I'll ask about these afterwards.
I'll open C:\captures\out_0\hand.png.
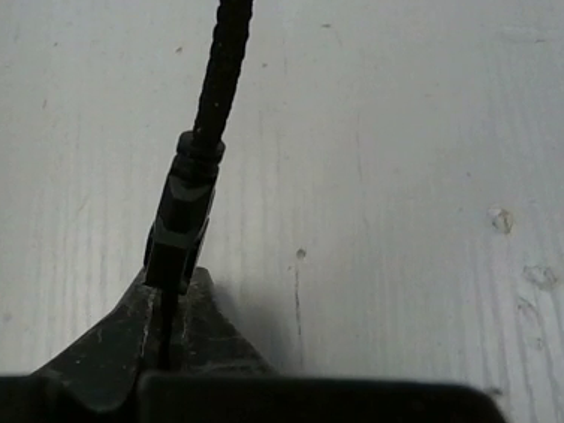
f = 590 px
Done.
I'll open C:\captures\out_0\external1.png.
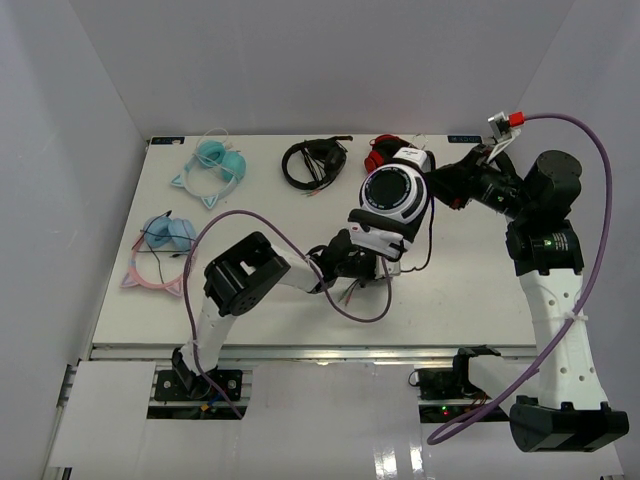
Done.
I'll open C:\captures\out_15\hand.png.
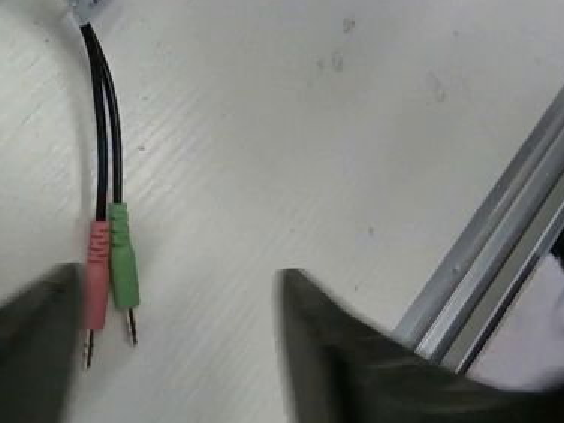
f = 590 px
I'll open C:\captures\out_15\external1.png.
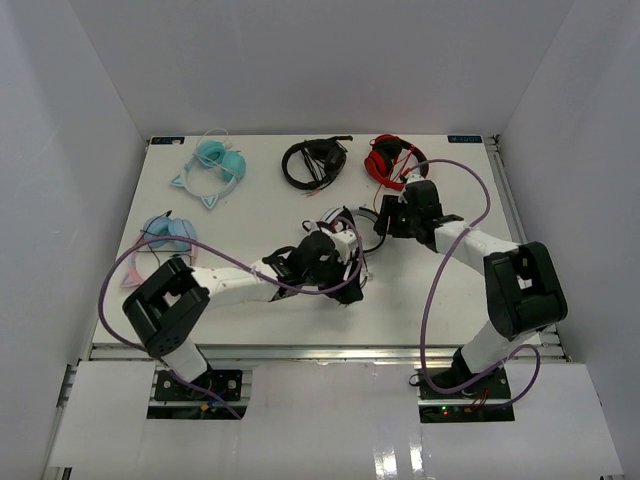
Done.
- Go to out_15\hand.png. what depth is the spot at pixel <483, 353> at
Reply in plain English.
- Estimated at 28.7 cm.
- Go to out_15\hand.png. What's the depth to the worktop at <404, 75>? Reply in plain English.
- Close to 24.7 cm.
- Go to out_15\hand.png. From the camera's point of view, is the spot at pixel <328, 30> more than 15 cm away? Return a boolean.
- true
